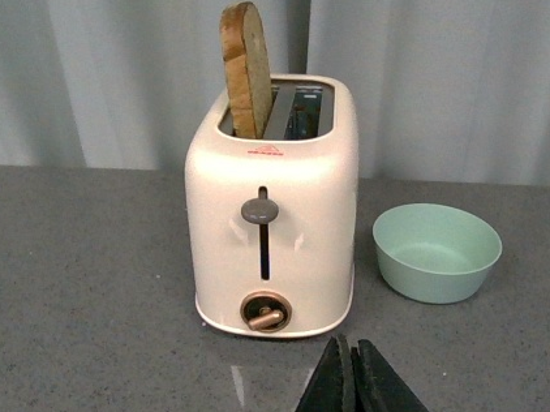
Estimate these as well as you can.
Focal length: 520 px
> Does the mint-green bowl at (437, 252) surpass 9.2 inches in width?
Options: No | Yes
No
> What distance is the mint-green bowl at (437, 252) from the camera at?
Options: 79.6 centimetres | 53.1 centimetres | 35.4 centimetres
53.1 centimetres
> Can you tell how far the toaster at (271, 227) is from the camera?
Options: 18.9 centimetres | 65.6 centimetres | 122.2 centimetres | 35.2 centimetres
35.2 centimetres
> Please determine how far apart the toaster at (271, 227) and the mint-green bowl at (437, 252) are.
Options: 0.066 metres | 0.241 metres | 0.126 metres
0.241 metres
